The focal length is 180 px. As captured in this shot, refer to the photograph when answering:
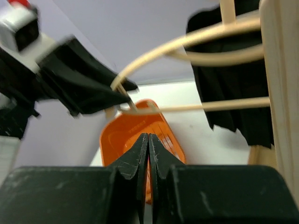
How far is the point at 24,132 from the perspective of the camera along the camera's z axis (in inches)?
13.33

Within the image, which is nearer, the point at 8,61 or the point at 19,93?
the point at 8,61

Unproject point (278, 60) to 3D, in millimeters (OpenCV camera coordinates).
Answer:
(78, -31, 109)

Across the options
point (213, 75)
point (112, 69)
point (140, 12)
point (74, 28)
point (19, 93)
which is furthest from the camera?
point (112, 69)

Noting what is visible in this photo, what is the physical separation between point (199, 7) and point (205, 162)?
21.52 inches

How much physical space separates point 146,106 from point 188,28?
19.30 inches

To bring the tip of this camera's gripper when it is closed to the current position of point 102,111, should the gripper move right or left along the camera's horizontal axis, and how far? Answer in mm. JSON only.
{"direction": "left", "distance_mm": 67}

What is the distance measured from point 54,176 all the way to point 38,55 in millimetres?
256

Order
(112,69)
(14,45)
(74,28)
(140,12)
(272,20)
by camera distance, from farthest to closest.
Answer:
(112,69), (74,28), (140,12), (14,45), (272,20)

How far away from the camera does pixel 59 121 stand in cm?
85.9

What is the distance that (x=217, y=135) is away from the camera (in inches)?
26.90

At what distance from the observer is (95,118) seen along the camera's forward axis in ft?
3.38

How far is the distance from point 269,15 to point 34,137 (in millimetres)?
884

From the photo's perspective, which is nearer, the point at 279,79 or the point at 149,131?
the point at 279,79

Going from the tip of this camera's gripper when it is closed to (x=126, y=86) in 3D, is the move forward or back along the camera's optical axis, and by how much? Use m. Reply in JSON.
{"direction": "forward", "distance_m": 0.117}

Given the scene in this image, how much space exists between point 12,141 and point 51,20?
70.6 cm

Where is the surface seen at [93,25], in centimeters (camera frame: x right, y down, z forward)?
(-26.7, -42.0, 88.7)

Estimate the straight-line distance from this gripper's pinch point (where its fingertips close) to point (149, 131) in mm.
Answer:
689

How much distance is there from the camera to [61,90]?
25.6cm

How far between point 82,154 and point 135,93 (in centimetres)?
45.3

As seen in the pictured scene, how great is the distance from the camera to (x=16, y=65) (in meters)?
0.27

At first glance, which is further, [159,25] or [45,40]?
[159,25]

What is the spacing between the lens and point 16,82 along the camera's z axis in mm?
291

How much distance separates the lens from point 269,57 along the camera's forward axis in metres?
0.11

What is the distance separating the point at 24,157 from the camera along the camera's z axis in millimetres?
741

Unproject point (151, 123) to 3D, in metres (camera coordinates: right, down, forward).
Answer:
(0.012, 0.055, 0.845)

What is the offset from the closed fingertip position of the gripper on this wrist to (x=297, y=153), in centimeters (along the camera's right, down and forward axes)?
(15.1, 2.3, 3.1)
